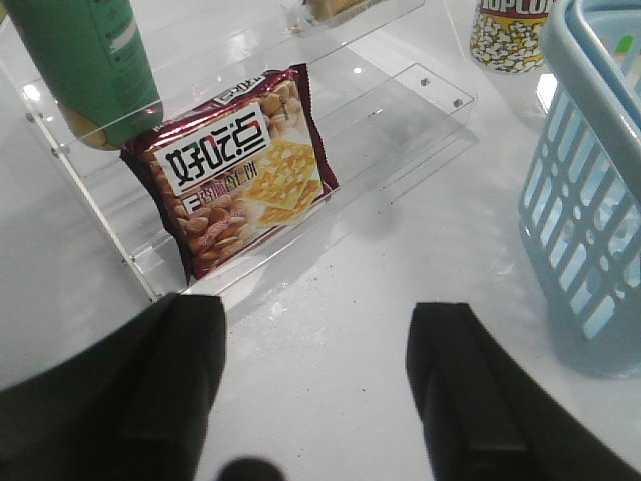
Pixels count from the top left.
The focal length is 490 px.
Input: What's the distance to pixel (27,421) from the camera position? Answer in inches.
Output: 2.7 in
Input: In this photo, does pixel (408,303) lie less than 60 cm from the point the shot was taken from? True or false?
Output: True
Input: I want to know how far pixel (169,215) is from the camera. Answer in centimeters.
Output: 33.5 cm
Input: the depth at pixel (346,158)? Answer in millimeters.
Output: 473 mm
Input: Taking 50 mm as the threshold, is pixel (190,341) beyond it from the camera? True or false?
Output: True
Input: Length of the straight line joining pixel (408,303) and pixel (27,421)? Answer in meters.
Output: 0.331 m
